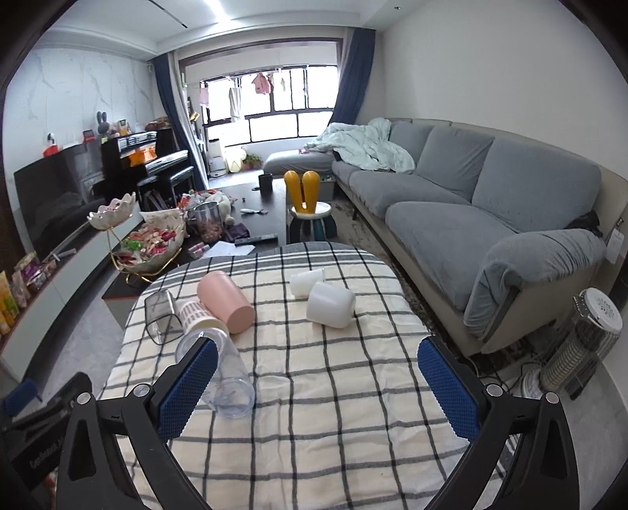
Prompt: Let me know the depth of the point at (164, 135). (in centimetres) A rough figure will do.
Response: Close to 247 cm.

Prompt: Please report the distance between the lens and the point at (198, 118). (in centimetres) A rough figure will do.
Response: It's roughly 337 cm from the lens.

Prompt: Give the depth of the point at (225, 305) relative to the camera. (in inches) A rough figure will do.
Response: The point at (225, 305) sits about 14 in away.

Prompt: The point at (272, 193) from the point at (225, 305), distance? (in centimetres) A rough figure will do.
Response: The distance is about 112 cm.

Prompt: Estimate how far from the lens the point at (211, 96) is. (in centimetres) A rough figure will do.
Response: It's roughly 315 cm from the lens.

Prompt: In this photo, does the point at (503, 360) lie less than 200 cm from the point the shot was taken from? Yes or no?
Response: Yes.

